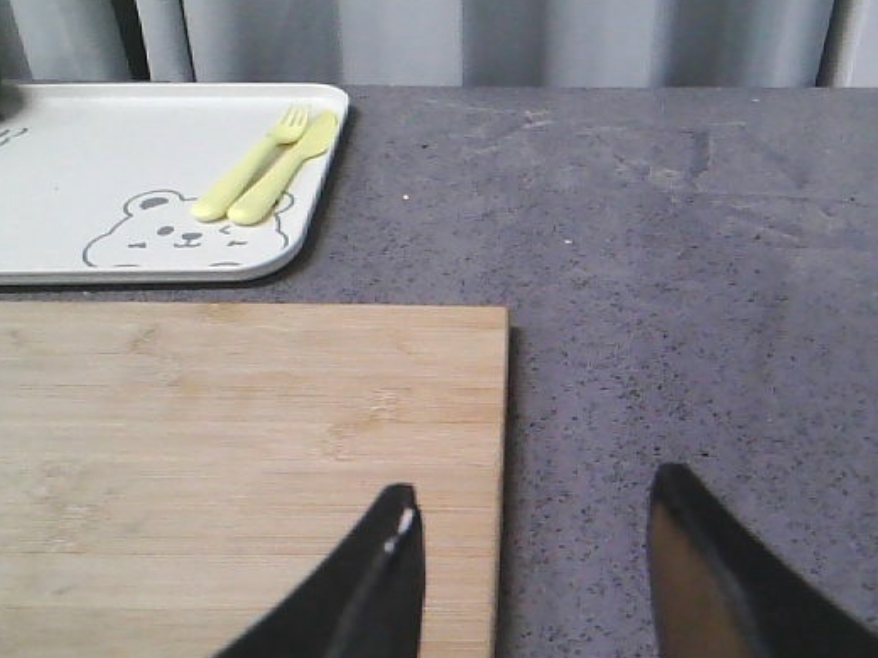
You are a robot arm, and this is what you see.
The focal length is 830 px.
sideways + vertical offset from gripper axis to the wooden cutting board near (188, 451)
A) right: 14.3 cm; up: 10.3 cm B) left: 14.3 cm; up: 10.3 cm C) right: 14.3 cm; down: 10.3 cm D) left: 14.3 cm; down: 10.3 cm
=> D
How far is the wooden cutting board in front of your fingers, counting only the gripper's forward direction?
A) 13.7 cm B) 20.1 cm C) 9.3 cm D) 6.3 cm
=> B
